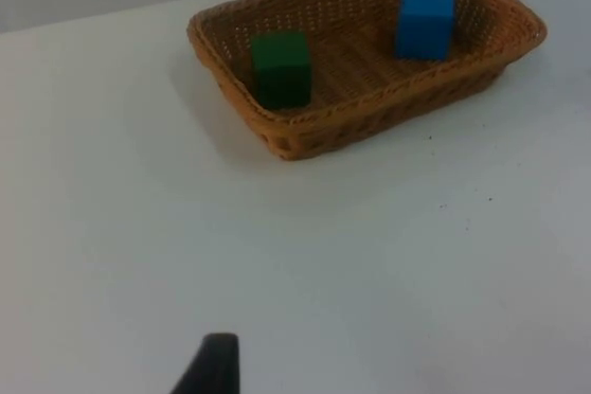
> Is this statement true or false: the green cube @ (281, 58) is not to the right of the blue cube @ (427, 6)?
true
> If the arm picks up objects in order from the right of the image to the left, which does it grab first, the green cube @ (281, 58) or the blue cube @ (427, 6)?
the blue cube
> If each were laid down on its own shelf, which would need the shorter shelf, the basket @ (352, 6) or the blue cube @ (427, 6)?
the blue cube
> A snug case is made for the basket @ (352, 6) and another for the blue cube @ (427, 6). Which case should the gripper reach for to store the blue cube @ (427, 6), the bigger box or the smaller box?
the smaller box
